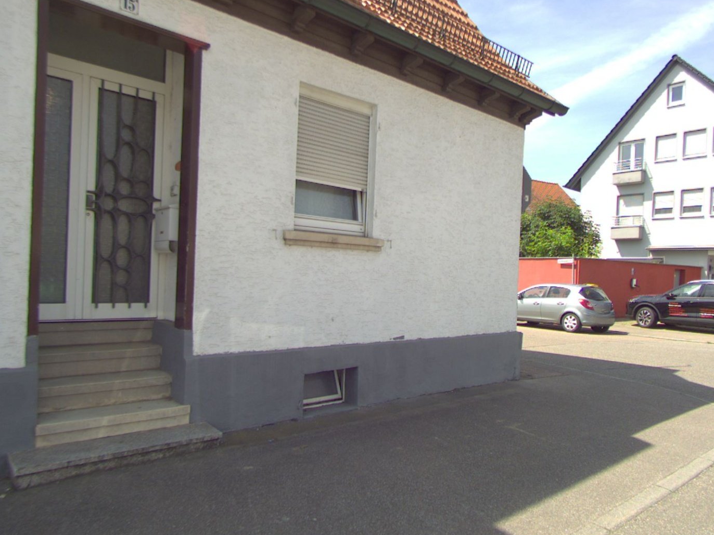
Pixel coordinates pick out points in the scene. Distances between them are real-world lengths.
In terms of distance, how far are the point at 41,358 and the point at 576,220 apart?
77.6ft

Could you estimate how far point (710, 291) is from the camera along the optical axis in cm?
1666

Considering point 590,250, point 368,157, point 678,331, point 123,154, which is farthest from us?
point 590,250

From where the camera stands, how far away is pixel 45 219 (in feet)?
13.6

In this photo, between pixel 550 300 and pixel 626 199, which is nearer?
pixel 550 300

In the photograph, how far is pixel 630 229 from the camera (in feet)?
89.7

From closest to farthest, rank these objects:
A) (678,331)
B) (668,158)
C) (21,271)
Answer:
(21,271)
(678,331)
(668,158)

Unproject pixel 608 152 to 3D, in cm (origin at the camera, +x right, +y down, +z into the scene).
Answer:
(1360, -603, 2880)

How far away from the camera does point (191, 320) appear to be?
4187mm

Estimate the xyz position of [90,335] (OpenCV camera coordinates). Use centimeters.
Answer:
(-232, 56, 437)

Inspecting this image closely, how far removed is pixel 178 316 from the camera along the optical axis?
4.36m

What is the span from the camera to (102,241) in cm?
445

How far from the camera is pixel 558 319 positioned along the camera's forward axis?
1638 centimetres

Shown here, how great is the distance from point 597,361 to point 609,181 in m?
22.3

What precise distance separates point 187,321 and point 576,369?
6721 mm

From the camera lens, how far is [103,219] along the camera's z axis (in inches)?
174

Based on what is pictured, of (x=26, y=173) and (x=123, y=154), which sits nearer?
(x=26, y=173)

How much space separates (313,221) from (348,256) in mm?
506

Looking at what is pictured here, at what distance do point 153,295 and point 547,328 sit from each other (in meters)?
13.7

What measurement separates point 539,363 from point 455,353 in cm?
336

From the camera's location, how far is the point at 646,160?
27.4 m

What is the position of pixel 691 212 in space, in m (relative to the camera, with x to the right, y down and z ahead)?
(16.14, -2.52, 25.79)

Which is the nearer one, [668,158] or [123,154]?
[123,154]
